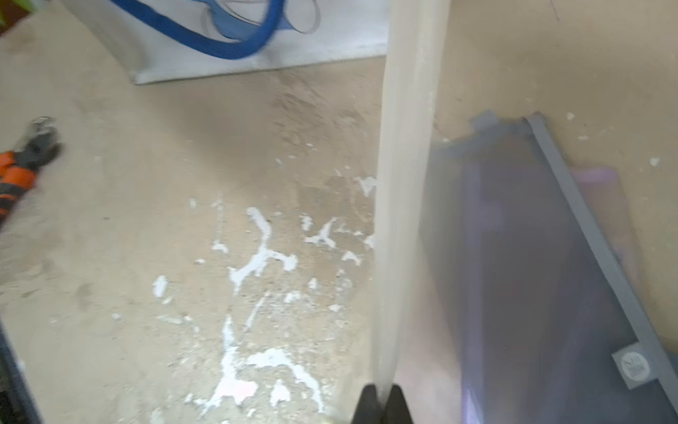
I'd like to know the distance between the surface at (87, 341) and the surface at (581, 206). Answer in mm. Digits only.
415

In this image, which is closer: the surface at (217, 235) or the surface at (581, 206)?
surface at (581, 206)

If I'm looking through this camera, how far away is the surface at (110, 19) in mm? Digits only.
352

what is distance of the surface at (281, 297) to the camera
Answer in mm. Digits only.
290

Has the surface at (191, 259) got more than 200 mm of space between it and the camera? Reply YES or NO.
YES.

